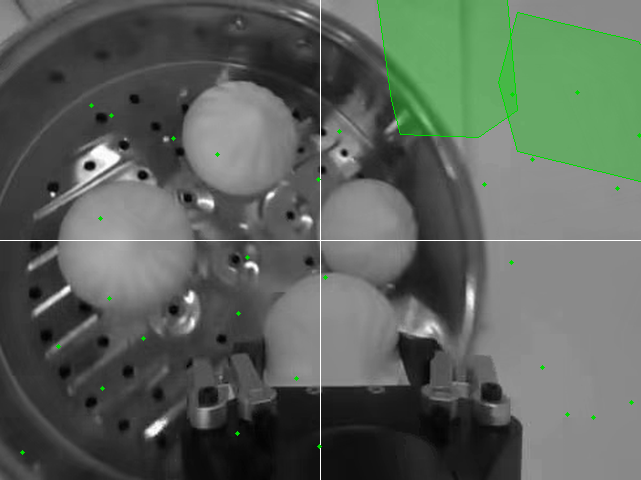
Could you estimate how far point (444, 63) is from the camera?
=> 0.587 m.
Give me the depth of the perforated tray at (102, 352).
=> 0.249 m.
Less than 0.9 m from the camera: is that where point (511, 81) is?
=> Yes.
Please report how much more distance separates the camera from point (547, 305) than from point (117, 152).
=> 0.156 m.
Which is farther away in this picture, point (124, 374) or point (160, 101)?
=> Point (160, 101).
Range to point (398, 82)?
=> 0.285 m.
